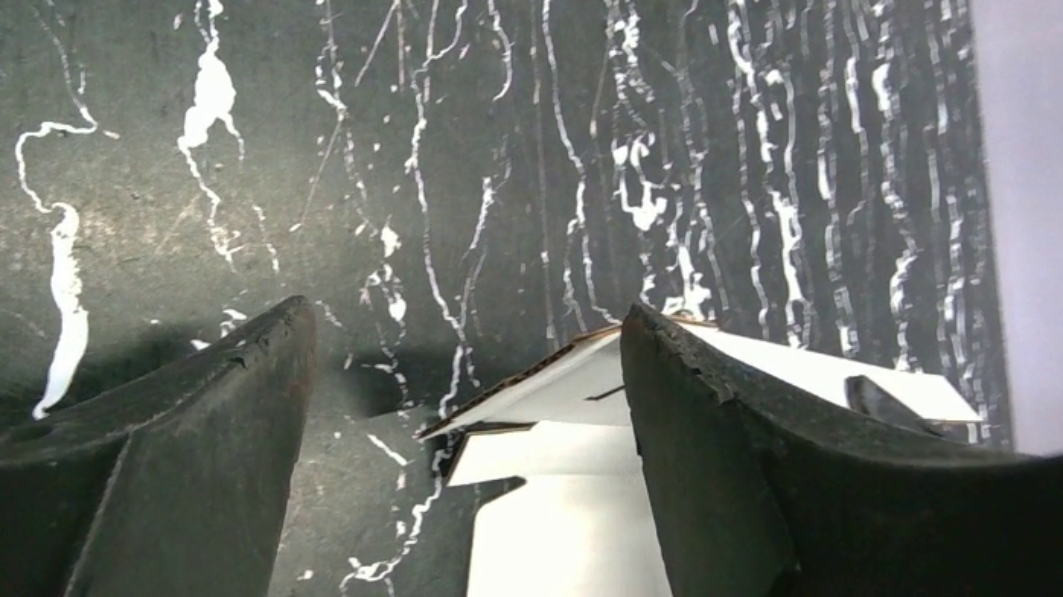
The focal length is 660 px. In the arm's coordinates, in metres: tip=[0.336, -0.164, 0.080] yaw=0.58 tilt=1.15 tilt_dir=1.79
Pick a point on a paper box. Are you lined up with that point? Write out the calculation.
Paper box: at (559, 498)
Spot straight below the gripper: (334, 320)
Offset right in the picture ≈ 0.095 m
Offset up in the picture ≈ -0.066 m
Picture right, in the arm's axes = (cos(yaw), sin(yaw)) = (cos(0.58), sin(0.58)) = (0.836, 0.548)
Picture up, in the arm's axes = (-sin(yaw), cos(yaw)) = (-0.548, 0.836)
Move = offset right × picture right + offset up × picture up = 0.095 × (0.836, 0.548) + (-0.066) × (-0.548, 0.836) = (0.116, -0.003) m
Target = tip + move = (0.336, -0.164) + (0.116, -0.003) = (0.452, -0.167) m
Distance to move = √(0.116² + (-0.003)²) = 0.116 m
Lined up (within 0.02 m)? 0.116 ≥ 0.02, so no
